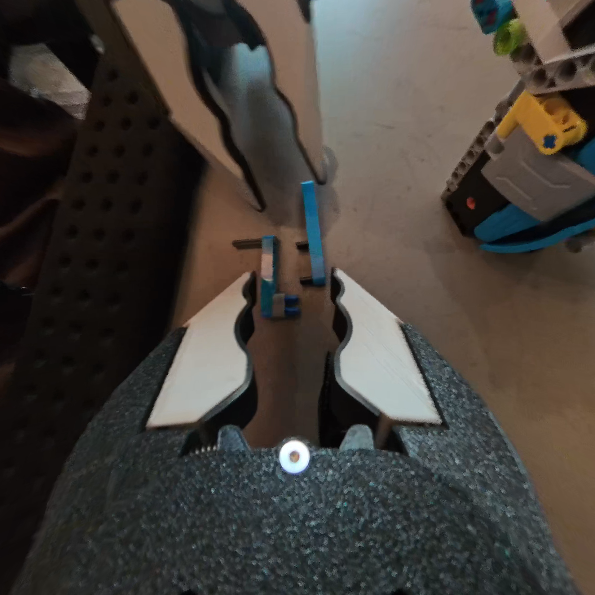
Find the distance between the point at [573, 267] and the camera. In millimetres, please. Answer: About 139 mm
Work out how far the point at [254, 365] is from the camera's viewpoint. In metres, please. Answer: About 0.161 m
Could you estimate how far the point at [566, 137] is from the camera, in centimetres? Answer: About 7.6 cm
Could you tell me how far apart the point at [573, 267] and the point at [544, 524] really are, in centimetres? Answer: About 15.4 cm
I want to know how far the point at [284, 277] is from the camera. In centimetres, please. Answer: About 16.7 cm
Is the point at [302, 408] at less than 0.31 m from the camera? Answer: Yes
